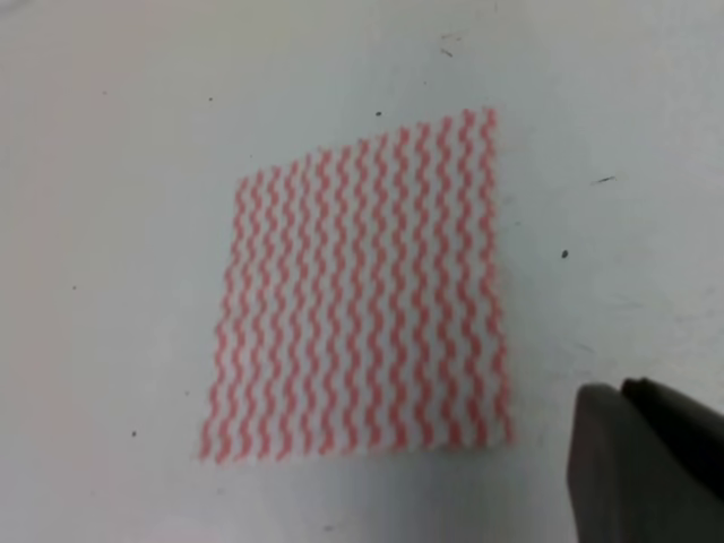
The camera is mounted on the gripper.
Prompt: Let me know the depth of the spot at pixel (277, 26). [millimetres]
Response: ~543 millimetres

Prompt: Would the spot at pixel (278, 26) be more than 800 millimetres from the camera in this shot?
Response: no

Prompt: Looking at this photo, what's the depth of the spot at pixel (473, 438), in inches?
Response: ~13.4 inches

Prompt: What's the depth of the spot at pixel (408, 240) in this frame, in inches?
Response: ~15.9 inches

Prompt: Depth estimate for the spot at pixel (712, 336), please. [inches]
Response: ~12.0 inches

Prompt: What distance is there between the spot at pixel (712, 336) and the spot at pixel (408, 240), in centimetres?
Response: ~16.6 centimetres

